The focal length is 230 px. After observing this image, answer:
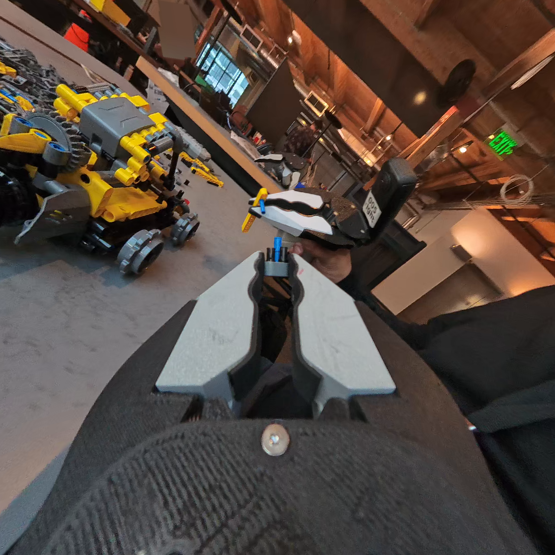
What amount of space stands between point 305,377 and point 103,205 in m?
0.15

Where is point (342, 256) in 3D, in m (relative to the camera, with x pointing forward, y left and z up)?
(0.321, -0.089, 0.029)

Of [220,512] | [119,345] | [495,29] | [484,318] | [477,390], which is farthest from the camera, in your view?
[495,29]

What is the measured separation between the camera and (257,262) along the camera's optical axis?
0.12 metres

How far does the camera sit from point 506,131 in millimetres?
3112

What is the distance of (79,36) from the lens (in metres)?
1.97

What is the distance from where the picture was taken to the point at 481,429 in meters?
0.18

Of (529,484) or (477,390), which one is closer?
(529,484)

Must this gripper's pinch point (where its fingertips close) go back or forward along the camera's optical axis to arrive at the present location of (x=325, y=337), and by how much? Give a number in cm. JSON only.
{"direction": "back", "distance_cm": 7.4}

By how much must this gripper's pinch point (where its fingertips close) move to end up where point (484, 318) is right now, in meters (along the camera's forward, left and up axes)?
(0.124, -0.246, -0.064)

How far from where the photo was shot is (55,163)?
0.11 metres

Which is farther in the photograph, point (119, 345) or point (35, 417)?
point (119, 345)

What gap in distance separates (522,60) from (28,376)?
14.149ft

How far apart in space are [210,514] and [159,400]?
0.096ft

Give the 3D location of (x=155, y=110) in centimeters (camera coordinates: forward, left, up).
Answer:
(70.6, 36.9, 50.6)

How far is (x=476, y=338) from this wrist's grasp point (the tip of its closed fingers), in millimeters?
253

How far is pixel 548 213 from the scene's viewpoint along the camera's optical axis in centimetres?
371.1

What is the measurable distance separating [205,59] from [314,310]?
270.69 inches

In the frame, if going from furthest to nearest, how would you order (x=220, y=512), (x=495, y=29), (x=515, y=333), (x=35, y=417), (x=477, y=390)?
(x=495, y=29) > (x=515, y=333) > (x=477, y=390) > (x=35, y=417) > (x=220, y=512)

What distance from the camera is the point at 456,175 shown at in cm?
498.9

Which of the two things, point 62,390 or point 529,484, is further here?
point 529,484

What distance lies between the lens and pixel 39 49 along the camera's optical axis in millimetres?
389

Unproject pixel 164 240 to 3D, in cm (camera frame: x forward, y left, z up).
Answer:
(24.2, 11.7, 3.9)

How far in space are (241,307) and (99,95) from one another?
0.583 feet

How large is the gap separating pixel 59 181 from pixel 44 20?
243.7 cm

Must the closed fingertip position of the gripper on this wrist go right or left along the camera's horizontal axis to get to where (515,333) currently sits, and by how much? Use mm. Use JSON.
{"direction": "right", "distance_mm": 239}

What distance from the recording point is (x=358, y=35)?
331.1cm
